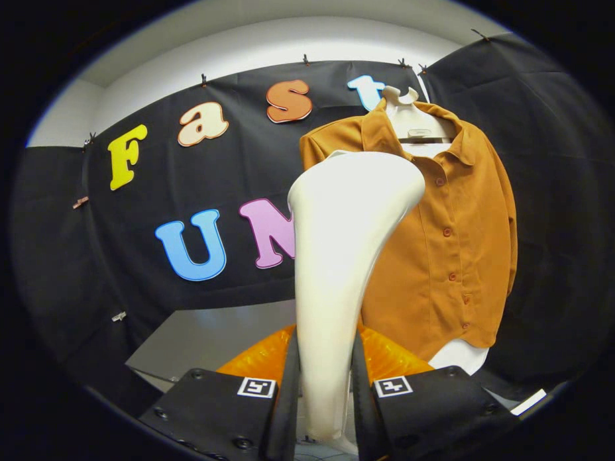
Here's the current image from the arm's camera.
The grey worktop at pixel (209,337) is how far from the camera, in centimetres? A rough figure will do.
37 cm or so.
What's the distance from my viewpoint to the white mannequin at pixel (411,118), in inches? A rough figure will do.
The white mannequin at pixel (411,118) sits about 11 in away.
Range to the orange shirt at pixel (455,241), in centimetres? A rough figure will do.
It's about 28 cm away.
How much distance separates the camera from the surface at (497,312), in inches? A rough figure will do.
Looks like 11 in.
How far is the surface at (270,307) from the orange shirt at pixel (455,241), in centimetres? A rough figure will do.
That's roughly 41 cm.
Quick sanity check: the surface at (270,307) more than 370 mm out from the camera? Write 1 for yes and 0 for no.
1
